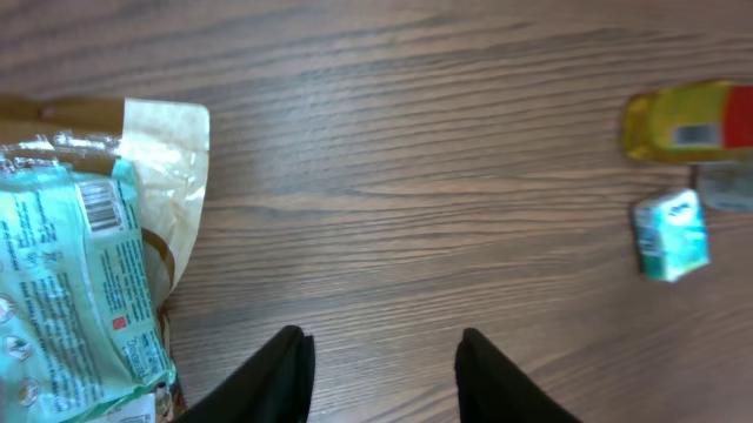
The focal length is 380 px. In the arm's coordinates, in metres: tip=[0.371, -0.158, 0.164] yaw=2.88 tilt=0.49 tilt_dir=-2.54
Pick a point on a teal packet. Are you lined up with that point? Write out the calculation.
Teal packet: pixel (71, 282)
Going straight down, the gripper lands at: (291, 240)
Gap right in the image ≈ -0.107 m
Gap up in the image ≈ -0.008 m
Image right, in the arm's axes = (cos(yaw), sin(yaw)) = (cos(2.88), sin(2.88)) = (-0.966, 0.259)
Image up, in the arm's axes = (-sin(yaw), cos(yaw)) = (-0.259, -0.966)
Move = gap right · image right + gap up · image up = -0.107 · (-0.966, 0.259) + (-0.008) · (-0.259, -0.966) = (0.105, -0.020) m
Target = tip + move = (0.371, -0.158) + (0.105, -0.020) = (0.476, -0.178) m
Distance to move = √(0.105² + (-0.020)²) = 0.107 m
Lined up (within 0.02 m)? 0.107 ≥ 0.02, so no
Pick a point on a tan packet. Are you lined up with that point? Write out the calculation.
Tan packet: pixel (171, 153)
Going straight down, the gripper lands at: (291, 240)
Gap right in the image ≈ -0.070 m
Gap up in the image ≈ 0.055 m
Image right, in the arm's axes = (cos(yaw), sin(yaw)) = (cos(2.88), sin(2.88)) = (-0.966, 0.259)
Image up, in the arm's axes = (-sin(yaw), cos(yaw)) = (-0.259, -0.966)
Move = gap right · image right + gap up · image up = -0.070 · (-0.966, 0.259) + 0.055 · (-0.259, -0.966) = (0.053, -0.071) m
Target = tip + move = (0.371, -0.158) + (0.053, -0.071) = (0.424, -0.229) m
Distance to move = √(0.053² + (-0.071)²) = 0.089 m
Lined up (within 0.02 m)? 0.089 ≥ 0.02, so no
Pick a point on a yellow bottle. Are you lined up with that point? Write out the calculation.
Yellow bottle: pixel (690, 121)
Going straight down, the gripper lands at: (291, 240)
Gap right in the image ≈ 0.288 m
Gap up in the image ≈ 0.088 m
Image right, in the arm's axes = (cos(yaw), sin(yaw)) = (cos(2.88), sin(2.88)) = (-0.966, 0.259)
Image up, in the arm's axes = (-sin(yaw), cos(yaw)) = (-0.259, -0.966)
Move = gap right · image right + gap up · image up = 0.288 · (-0.966, 0.259) + 0.088 · (-0.259, -0.966) = (-0.301, -0.010) m
Target = tip + move = (0.371, -0.158) + (-0.301, -0.010) = (0.070, -0.168) m
Distance to move = √((-0.301)² + (-0.010)²) = 0.301 m
Lined up (within 0.02 m)? 0.301 ≥ 0.02, so no
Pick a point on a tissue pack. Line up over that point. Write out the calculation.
Tissue pack: pixel (671, 235)
Going straight down, the gripper lands at: (291, 240)
Gap right in the image ≈ 0.324 m
Gap up in the image ≈ -0.005 m
Image right, in the arm's axes = (cos(yaw), sin(yaw)) = (cos(2.88), sin(2.88)) = (-0.966, 0.259)
Image up, in the arm's axes = (-sin(yaw), cos(yaw)) = (-0.259, -0.966)
Move = gap right · image right + gap up · image up = 0.324 · (-0.966, 0.259) + (-0.005) · (-0.259, -0.966) = (-0.312, 0.089) m
Target = tip + move = (0.371, -0.158) + (-0.312, 0.089) = (0.059, -0.069) m
Distance to move = √((-0.312)² + 0.089²) = 0.324 m
Lined up already (within 0.02 m)? 0.324 ≥ 0.02, so no
